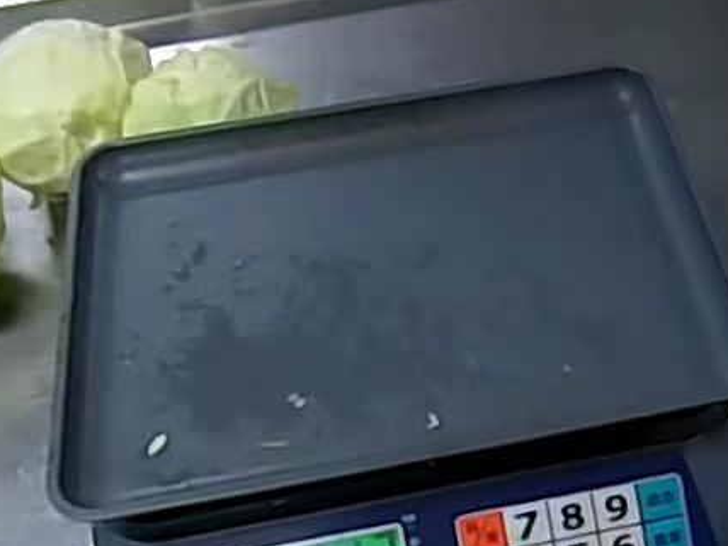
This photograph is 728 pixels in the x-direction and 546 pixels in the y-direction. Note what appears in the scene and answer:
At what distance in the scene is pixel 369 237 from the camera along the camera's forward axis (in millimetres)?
582

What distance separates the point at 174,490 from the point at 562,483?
0.179m

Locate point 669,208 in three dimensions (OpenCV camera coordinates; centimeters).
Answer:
(16.4, -3.4, 55.1)

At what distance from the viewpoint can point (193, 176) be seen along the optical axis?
0.616m

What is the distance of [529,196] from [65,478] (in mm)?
272

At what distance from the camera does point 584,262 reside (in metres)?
0.546

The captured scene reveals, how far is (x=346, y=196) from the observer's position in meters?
0.602

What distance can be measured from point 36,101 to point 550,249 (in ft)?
1.168

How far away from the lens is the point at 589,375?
50.7 centimetres

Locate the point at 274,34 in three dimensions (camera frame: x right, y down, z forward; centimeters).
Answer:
(-6.5, -18.8, 87.6)

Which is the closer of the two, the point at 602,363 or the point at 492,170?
the point at 602,363

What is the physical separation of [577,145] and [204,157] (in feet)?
0.685

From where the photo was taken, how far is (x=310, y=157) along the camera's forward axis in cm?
61.9

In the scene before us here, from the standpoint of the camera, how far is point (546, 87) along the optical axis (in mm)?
624

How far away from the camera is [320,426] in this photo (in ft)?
1.681

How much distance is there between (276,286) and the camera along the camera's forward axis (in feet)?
1.871

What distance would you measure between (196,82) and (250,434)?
0.269 metres

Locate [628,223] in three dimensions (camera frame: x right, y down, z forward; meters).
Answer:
(0.142, -0.026, 0.554)

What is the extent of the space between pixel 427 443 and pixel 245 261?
0.502 ft
